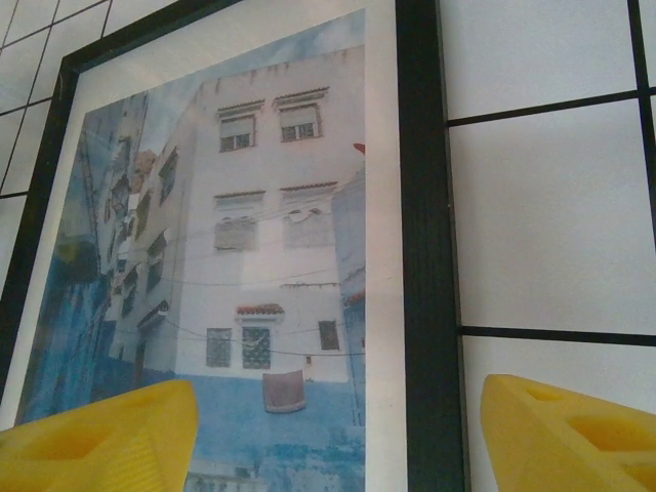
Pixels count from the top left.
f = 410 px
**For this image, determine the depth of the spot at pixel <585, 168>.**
roughly 0.166 m

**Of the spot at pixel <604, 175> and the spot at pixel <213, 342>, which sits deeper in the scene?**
the spot at pixel <213, 342>

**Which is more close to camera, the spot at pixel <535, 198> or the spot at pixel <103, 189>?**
the spot at pixel <535, 198>

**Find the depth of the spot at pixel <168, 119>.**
roughly 0.299 m

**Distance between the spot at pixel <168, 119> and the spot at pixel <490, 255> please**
roughly 0.247 m

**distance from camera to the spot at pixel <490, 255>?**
roughly 0.173 m

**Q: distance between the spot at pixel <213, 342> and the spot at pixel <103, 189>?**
roughly 0.172 m

